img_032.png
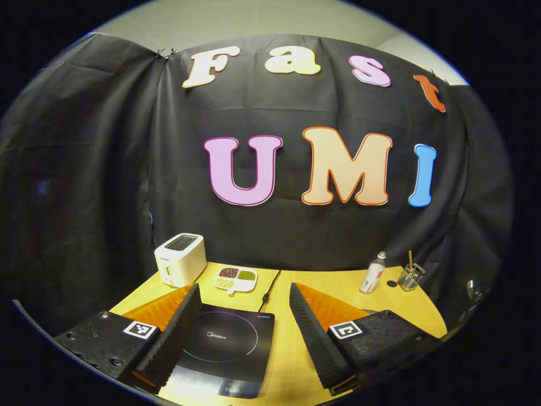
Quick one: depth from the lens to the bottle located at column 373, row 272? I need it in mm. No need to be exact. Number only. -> 498
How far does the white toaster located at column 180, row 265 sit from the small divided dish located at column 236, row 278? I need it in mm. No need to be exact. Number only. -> 209
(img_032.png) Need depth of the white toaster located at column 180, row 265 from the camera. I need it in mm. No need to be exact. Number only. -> 463
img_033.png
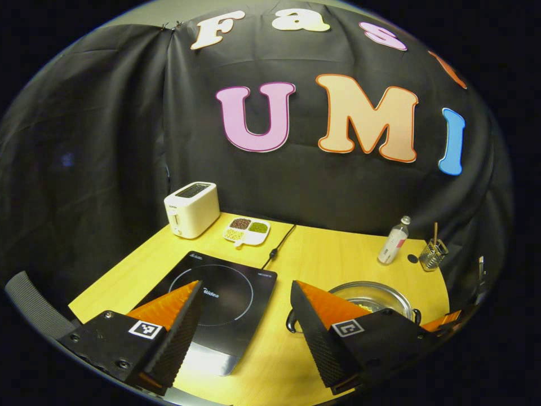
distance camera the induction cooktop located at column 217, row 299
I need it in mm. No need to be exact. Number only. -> 309
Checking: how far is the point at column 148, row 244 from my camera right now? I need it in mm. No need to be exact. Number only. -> 500
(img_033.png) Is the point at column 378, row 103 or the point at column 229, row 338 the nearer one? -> point at column 229, row 338
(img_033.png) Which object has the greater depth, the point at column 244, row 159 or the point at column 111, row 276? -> point at column 244, row 159
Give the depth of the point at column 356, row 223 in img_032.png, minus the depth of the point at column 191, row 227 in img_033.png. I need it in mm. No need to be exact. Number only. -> 91
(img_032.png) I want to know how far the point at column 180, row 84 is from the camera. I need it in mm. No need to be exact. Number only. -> 576
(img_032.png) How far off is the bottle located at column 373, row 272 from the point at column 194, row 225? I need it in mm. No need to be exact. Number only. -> 703
